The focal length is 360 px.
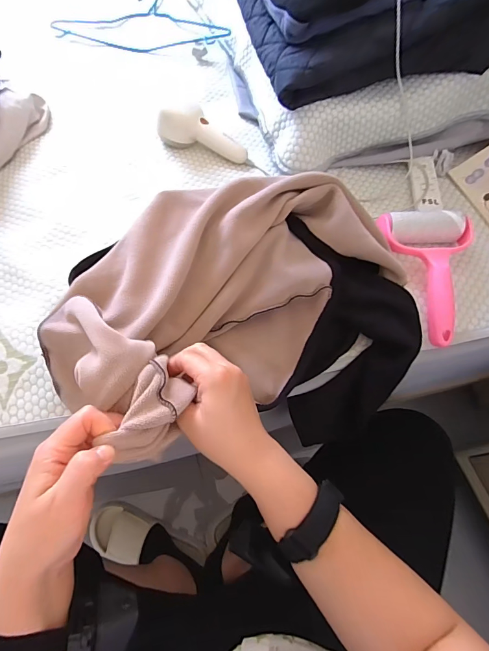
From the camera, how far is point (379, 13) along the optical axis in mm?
529

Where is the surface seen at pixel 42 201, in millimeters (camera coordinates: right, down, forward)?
(-326, -195, 551)

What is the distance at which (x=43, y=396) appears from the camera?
0.41 m

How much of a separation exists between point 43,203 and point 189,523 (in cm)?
125.4

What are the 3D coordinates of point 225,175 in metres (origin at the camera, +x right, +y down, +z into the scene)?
(-0.039, -0.246, 0.618)

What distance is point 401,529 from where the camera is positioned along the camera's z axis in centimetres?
54.1

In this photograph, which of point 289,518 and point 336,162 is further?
point 336,162

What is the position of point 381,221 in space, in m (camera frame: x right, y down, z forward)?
(0.183, -0.142, 0.544)

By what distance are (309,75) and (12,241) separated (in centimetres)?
48.6

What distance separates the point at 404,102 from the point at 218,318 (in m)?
0.45

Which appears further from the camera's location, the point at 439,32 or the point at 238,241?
the point at 439,32

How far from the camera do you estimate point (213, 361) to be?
33.1 centimetres

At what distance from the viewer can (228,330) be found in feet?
1.48

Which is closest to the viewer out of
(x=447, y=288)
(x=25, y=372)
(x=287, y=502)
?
(x=287, y=502)

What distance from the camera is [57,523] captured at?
0.22 metres

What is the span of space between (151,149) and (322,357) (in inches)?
18.13

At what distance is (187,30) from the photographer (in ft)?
2.63

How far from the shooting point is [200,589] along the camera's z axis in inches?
23.99

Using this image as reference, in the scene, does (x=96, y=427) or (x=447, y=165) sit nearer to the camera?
(x=96, y=427)

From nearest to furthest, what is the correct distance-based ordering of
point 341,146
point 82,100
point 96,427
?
1. point 96,427
2. point 341,146
3. point 82,100

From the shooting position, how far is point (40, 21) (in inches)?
29.57

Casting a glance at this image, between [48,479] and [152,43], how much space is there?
88.6 cm

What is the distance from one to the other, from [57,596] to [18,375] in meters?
0.26
